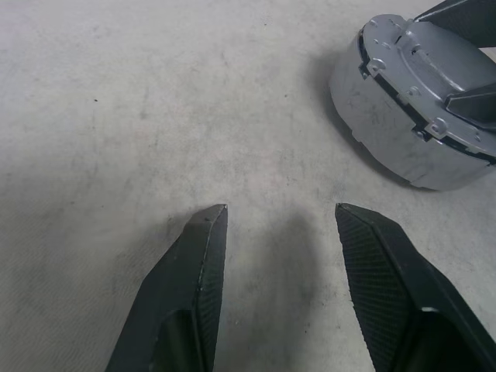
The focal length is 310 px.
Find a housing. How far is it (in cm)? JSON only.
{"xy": [404, 115], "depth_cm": 11.6}
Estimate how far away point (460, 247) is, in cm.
13.7
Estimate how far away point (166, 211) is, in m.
0.104
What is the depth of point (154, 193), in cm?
10.7
